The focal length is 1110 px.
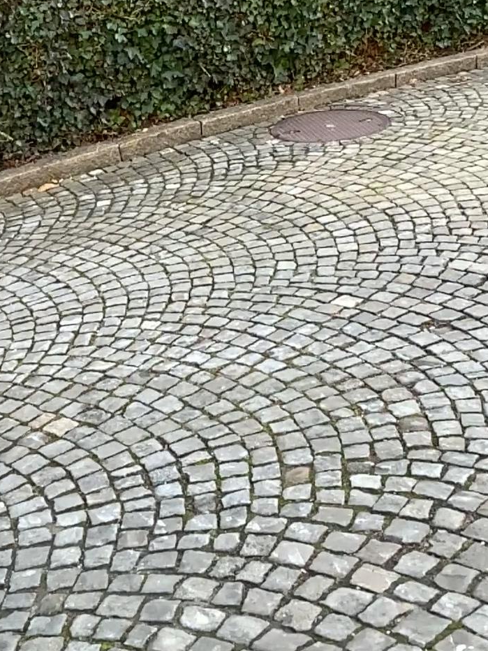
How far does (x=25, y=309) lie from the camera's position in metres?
4.85

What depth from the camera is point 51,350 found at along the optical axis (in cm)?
441

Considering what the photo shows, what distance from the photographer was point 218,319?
449cm

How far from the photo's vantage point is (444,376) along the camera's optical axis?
12.4 ft

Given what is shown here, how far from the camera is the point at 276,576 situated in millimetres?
2819

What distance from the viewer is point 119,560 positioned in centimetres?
298

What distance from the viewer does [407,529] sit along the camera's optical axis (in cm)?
295

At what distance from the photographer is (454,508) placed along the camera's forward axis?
119 inches

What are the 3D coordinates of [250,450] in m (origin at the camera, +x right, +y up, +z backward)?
(0.02, -0.38, -3.46)

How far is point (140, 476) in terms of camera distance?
11.2ft
